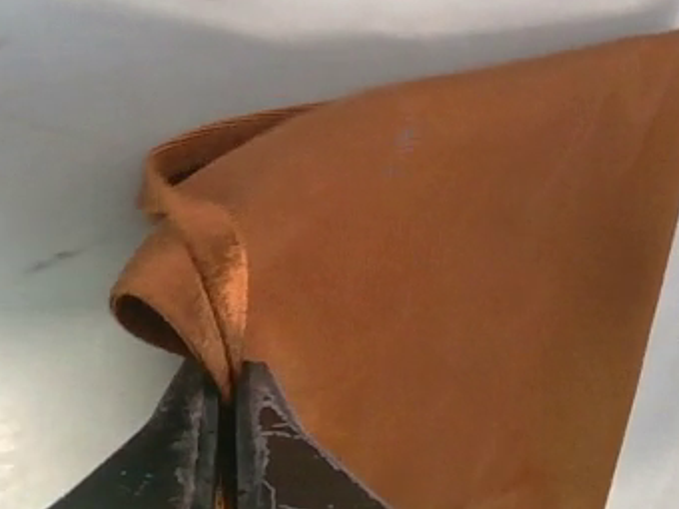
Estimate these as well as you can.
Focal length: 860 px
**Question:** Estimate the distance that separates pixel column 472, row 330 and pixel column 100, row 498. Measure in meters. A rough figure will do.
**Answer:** 0.17

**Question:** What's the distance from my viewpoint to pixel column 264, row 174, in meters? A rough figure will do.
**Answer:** 0.16

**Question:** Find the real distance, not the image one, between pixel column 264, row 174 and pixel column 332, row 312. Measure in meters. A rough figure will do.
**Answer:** 0.04

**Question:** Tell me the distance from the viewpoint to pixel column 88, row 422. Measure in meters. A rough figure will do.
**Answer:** 0.16

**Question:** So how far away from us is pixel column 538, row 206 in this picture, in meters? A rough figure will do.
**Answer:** 0.25

